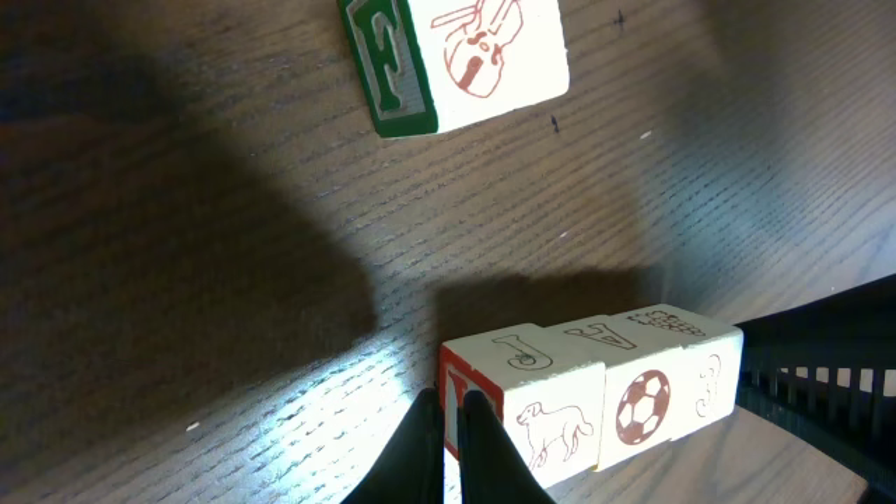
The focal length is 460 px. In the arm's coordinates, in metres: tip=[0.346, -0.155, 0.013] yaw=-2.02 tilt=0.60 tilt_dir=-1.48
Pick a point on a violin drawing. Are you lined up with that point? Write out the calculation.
Violin drawing: pixel (473, 56)
Spot straight below the gripper: (400, 372)
Error right in the picture ≈ 0.000 m
Error up in the picture ≈ 0.069 m
Picture right, in the arm's axes = (cos(yaw), sin(yaw)) = (cos(-2.02), sin(-2.02)) = (-0.434, -0.901)
Picture up, in the arm's axes = (-sin(yaw), cos(yaw)) = (0.901, -0.434)
Move = error right × picture right + error up × picture up = 0.000 × (-0.434, -0.901) + 0.069 × (0.901, -0.434) = (0.062, -0.030) m
New position = tip + move = (0.346, -0.155) + (0.062, -0.030) = (0.408, -0.185) m
Length of the move = √(0.062² + (-0.030)²) = 0.069 m
Lined up (within 0.02 m)? 0.069 ≥ 0.02, so no
